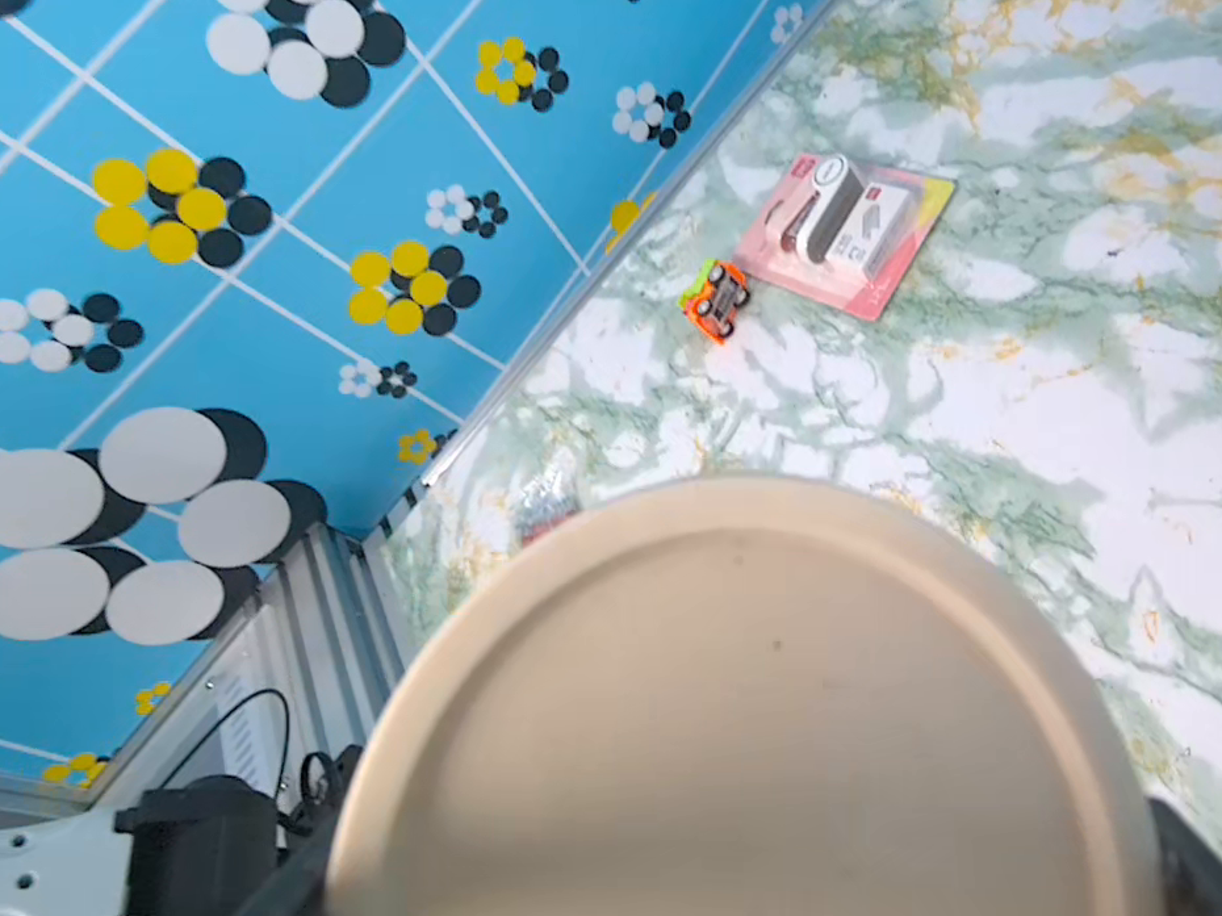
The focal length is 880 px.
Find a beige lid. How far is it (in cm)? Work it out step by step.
Position in the image: (673, 797)
Edge pixels: (343, 820), (1147, 820)
Size in pixels = 1147 - 343 = 804 px
Actual size ≈ 7.6 cm
Depth = focal length · actual size / size in pixels = 880 · 7.6 / 804 = 8.3 cm
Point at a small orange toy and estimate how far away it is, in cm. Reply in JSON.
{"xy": [716, 298], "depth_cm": 59.7}
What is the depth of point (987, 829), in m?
0.085
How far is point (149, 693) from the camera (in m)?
0.698
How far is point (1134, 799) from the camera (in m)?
0.084
